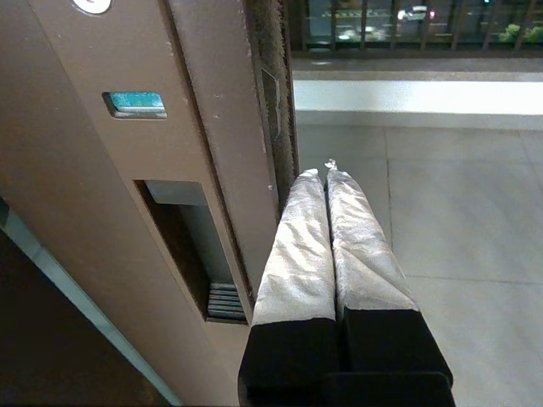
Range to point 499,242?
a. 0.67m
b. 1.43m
b.
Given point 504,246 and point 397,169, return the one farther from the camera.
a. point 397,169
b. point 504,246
a.
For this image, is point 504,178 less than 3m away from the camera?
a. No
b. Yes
b.
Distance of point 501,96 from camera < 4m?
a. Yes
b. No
a.
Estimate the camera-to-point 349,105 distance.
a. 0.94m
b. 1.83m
b.
